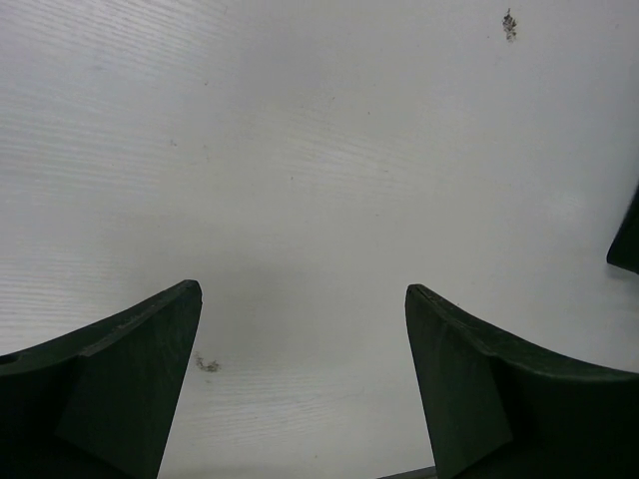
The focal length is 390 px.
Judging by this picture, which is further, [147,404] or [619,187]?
[619,187]

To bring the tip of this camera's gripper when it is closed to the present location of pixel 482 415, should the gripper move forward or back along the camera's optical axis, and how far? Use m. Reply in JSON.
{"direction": "back", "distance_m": 0.068}

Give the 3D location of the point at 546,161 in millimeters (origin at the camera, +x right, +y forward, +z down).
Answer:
(223, 373, -81)

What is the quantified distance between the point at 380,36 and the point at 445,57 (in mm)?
60

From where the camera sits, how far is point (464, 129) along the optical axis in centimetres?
32.2

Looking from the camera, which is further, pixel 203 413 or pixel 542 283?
pixel 542 283

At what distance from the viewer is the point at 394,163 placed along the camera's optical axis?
0.303m

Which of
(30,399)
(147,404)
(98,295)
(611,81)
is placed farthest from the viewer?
(611,81)

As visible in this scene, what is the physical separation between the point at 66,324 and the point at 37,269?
38 mm

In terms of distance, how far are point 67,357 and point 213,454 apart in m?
0.275

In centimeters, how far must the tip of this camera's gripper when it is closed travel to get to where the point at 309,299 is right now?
15.7

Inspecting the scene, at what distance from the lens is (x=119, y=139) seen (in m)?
0.222

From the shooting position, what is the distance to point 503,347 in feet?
0.277

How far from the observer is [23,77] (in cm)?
19.7

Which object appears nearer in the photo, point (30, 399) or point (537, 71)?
point (30, 399)

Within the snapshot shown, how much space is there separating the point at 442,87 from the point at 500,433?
286 mm

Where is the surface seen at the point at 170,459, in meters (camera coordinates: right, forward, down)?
(-0.110, 0.293, 0.162)

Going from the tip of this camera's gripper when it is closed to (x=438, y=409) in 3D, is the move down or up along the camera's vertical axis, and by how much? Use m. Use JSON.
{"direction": "down", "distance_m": 0.029}

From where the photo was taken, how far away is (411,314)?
0.140 meters

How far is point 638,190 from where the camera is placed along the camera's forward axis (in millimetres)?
447

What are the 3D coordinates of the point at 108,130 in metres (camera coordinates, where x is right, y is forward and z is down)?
(-0.117, 0.219, -0.065)

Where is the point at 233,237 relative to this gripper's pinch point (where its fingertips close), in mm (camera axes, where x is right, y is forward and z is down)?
(-50, 116, -23)

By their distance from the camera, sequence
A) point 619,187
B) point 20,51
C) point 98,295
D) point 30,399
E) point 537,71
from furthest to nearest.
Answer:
1. point 619,187
2. point 537,71
3. point 98,295
4. point 20,51
5. point 30,399

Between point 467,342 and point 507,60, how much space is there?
31.7 cm

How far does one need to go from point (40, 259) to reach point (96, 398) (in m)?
0.182

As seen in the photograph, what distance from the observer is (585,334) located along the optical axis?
488 mm

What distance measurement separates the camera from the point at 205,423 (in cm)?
29.6
